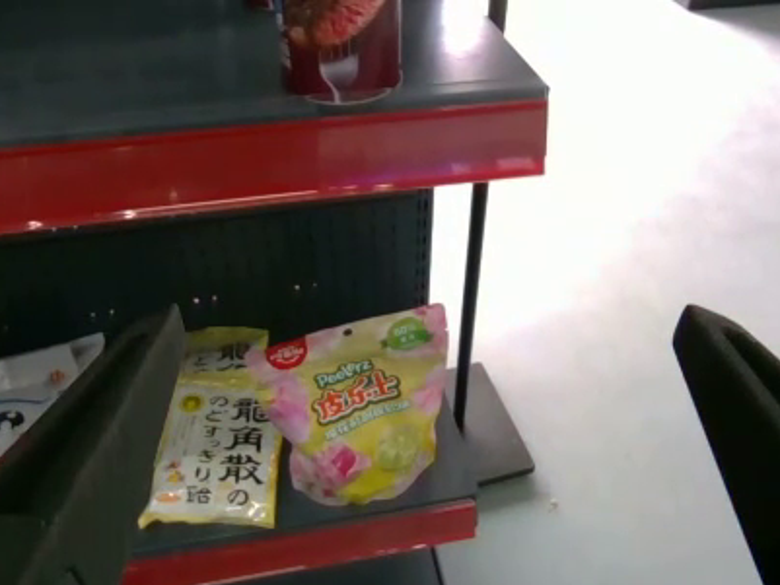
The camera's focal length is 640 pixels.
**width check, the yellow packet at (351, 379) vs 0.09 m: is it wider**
yes

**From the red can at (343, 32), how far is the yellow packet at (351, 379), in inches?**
12.4 in

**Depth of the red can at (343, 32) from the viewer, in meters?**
0.305 m

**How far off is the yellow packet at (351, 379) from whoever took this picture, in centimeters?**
56.4 cm

